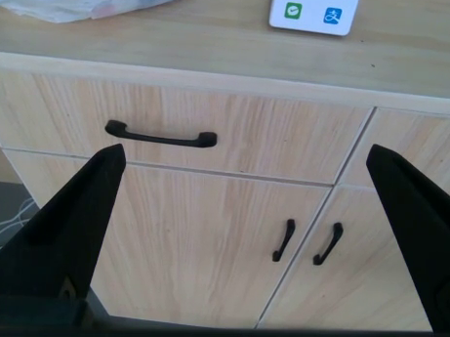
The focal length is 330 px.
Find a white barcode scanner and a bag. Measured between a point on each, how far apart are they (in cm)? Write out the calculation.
White barcode scanner: pixel (310, 8), depth ≈ 36.5 cm
Bag: pixel (61, 4), depth ≈ 33.6 cm
Gap in the image plane ≈ 26.3 cm
Depth gap = 36.5 - 33.6 = 2.9 cm
Straight-line distance = √(gap in the image plane² + depth gap²) = √(26.3² + 2.9²) = 26.5 cm
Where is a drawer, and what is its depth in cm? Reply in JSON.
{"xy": [287, 138], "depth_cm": 36.8}
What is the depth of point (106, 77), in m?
0.325
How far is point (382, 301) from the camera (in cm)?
70.6
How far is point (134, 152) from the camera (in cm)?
41.0
